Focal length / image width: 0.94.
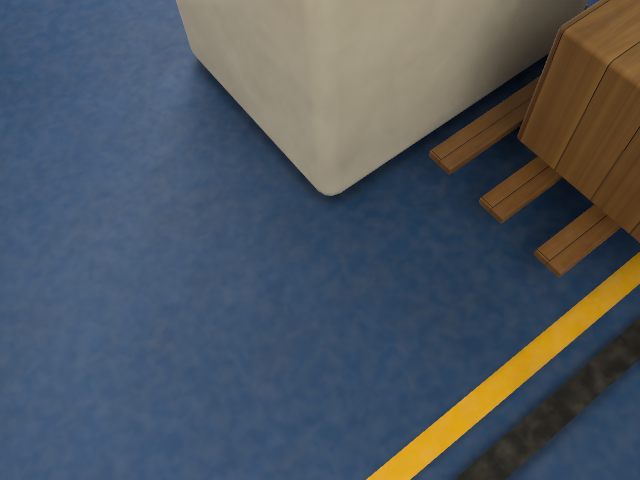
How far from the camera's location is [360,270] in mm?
1885

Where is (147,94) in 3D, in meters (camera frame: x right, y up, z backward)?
(-0.651, 0.549, -2.270)

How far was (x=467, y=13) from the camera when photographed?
166.7cm

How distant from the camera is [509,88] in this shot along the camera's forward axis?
2.205 meters

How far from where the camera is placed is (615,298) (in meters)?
1.798

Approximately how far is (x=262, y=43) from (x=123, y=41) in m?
1.032

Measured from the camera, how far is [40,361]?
1791 mm

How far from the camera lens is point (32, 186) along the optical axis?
2.093 meters

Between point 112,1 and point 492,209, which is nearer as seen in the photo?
point 492,209

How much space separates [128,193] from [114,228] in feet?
0.457

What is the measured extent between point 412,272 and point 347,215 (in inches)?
11.39

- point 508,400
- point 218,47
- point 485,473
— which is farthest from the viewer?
point 218,47

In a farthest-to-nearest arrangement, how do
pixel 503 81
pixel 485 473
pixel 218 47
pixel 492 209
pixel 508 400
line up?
1. pixel 503 81
2. pixel 218 47
3. pixel 492 209
4. pixel 508 400
5. pixel 485 473

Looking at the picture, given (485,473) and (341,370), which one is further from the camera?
(341,370)

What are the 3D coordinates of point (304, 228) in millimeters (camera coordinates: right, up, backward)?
(-51, 38, -1965)

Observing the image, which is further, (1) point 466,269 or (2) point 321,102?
(1) point 466,269

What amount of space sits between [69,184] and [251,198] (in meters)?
0.645

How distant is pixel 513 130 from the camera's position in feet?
6.937

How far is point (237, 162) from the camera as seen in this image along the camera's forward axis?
2103mm

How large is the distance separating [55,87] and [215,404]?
4.621ft

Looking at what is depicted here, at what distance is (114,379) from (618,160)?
1.521 m

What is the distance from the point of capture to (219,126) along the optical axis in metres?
2.182

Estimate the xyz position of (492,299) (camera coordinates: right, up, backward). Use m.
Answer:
(0.522, -0.180, -1.820)
